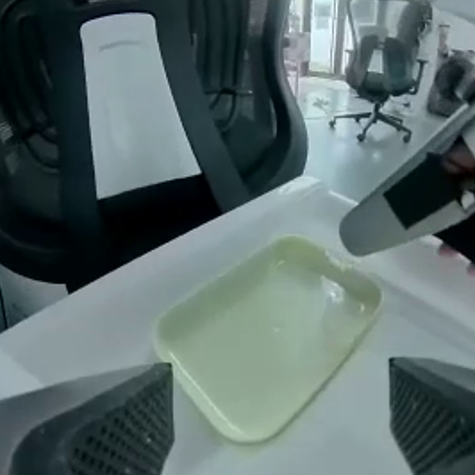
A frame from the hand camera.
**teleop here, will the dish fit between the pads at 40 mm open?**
no

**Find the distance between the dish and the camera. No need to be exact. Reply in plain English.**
Its depth is about 137 mm.

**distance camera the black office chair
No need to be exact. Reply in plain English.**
About 197 mm from the camera.

